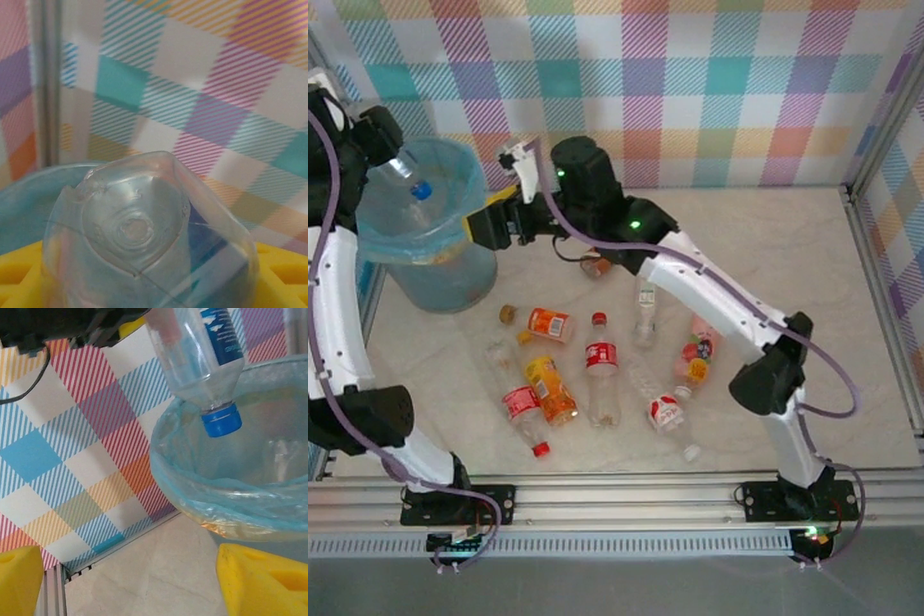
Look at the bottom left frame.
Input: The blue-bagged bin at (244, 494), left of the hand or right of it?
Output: Right
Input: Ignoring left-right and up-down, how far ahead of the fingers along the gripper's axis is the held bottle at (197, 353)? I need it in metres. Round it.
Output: Roughly 0.14 metres
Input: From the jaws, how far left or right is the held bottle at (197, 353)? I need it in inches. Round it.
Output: Right: 2 inches
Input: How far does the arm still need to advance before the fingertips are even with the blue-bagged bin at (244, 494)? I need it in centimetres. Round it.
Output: Roughly 13 centimetres
